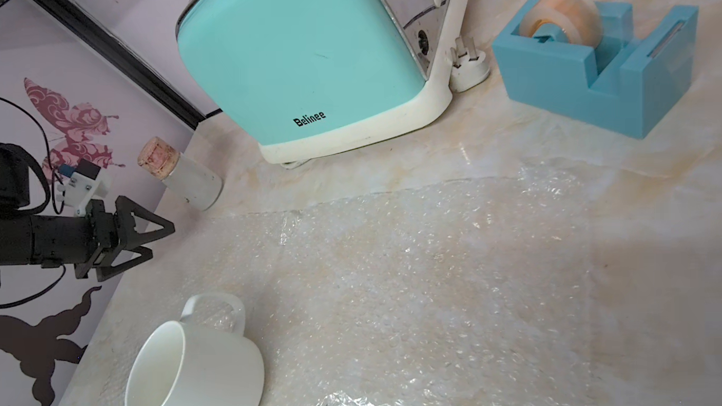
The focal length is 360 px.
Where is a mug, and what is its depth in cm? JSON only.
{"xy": [196, 379], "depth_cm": 28.6}
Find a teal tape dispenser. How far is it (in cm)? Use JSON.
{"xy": [607, 78], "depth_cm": 22.9}
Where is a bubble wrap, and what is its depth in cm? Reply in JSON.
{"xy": [414, 296], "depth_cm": 29.4}
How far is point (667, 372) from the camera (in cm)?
18.4
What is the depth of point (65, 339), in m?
0.663
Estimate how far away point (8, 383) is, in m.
0.603
